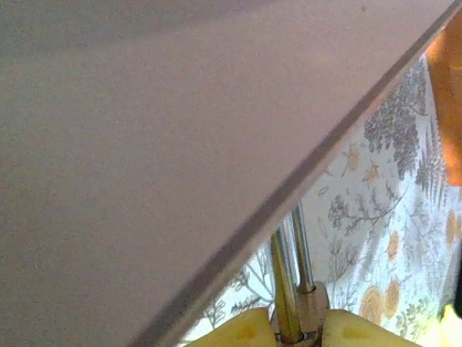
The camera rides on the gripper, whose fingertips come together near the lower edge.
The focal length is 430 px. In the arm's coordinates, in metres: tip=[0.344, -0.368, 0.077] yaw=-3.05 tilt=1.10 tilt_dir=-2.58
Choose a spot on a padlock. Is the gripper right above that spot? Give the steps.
Padlock: at (311, 306)
Going straight down, the gripper lands at: (128, 295)
Offset right in the picture: about -0.003 m
Offset up in the picture: about 0.007 m, after correcting for the viewing angle (in raw pixels, the point is below the landing spot)
Picture right, in the arm's axes = (cos(yaw), sin(yaw)) = (cos(-3.05), sin(-3.05)) = (-0.996, -0.091)
Picture up, in the arm's axes = (-sin(yaw), cos(yaw)) = (0.091, -0.996)
Move = offset right * picture right + offset up * picture up = -0.003 * (-0.996, -0.091) + 0.007 * (0.091, -0.996) = (0.004, -0.007) m
Goal = tip + move = (0.344, -0.368) + (0.004, -0.007) = (0.348, -0.375) m
Distance to move = sqrt(0.004^2 + (-0.007)^2) = 0.008 m
Lined up (within 0.02 m)? 0.008 < 0.02, so yes
